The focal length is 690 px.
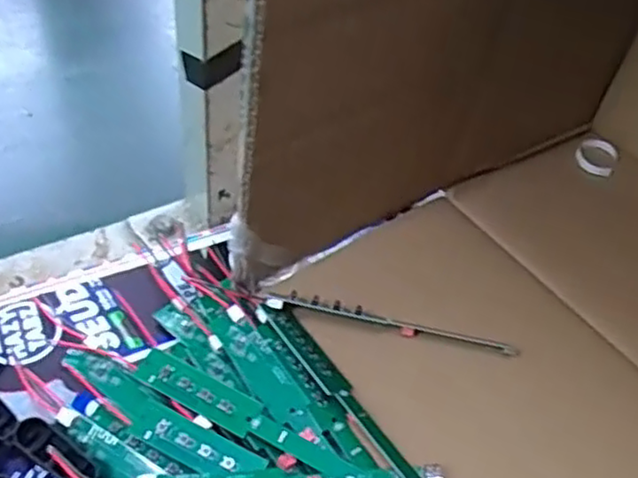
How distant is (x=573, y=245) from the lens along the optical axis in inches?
18.48

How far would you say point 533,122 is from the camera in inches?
20.47

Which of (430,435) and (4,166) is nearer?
(430,435)

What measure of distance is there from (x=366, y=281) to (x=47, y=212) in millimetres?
312

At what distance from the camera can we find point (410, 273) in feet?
1.42

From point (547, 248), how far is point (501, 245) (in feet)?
0.10

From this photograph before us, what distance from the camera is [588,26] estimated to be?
1.573 ft

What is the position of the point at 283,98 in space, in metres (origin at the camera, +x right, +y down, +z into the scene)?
(-0.016, -0.063, 0.310)

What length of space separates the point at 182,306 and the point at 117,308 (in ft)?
0.13

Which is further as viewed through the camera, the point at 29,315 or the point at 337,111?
the point at 29,315

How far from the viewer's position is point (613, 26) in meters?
0.50

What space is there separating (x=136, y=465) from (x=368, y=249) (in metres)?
0.19

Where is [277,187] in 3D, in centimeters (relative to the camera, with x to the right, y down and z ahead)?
(-2.1, -2.7, 35.4)

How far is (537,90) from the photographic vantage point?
492 mm

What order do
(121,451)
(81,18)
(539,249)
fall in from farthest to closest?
1. (81,18)
2. (539,249)
3. (121,451)

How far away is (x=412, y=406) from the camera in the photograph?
36.2 centimetres

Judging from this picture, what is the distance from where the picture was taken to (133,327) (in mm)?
389

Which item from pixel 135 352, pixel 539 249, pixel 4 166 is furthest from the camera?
pixel 4 166

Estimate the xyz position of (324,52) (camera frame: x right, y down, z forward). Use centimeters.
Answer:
(0.3, -8.3, 30.7)

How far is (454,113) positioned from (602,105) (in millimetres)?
192

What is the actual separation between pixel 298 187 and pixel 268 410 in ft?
0.39

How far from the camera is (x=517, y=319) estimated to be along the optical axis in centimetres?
42.1
